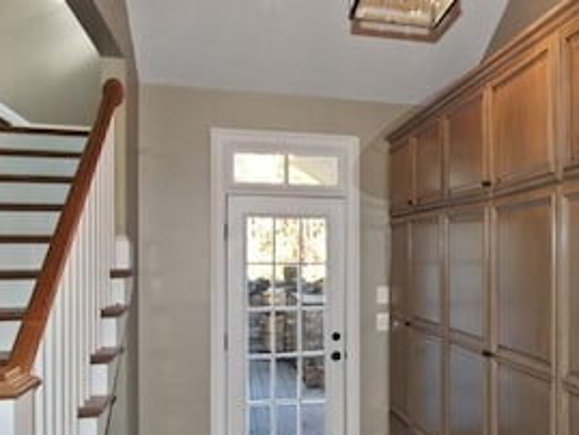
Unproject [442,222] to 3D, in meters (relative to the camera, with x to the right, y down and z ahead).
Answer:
(0.80, 0.03, 3.32)

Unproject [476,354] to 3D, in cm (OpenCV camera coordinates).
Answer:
(84, 61, 279)

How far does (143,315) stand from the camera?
4.36 meters

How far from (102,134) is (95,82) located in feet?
10.7

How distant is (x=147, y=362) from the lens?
14.2 ft

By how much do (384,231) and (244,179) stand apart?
99 centimetres

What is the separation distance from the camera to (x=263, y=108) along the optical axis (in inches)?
179

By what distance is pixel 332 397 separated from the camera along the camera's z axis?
4464 millimetres

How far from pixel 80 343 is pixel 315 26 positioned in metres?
2.35

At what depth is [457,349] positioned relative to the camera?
3.05m

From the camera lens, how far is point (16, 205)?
377 centimetres

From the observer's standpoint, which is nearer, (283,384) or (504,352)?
(504,352)

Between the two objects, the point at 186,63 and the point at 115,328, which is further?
the point at 186,63

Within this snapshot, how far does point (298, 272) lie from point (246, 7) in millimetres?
1669

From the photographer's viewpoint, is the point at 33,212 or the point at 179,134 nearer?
the point at 33,212

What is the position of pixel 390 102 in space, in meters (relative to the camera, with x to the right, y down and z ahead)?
(0.73, -0.80, 4.58)

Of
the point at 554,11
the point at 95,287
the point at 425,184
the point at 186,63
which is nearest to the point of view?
the point at 554,11

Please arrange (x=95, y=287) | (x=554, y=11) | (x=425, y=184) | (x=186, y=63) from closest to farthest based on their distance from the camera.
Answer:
(x=554, y=11) → (x=95, y=287) → (x=425, y=184) → (x=186, y=63)

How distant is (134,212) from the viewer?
403 cm

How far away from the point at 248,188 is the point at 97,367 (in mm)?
1851

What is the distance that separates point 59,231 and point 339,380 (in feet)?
8.31

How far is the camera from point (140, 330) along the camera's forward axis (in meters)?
4.32

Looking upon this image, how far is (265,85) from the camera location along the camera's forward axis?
14.7 ft
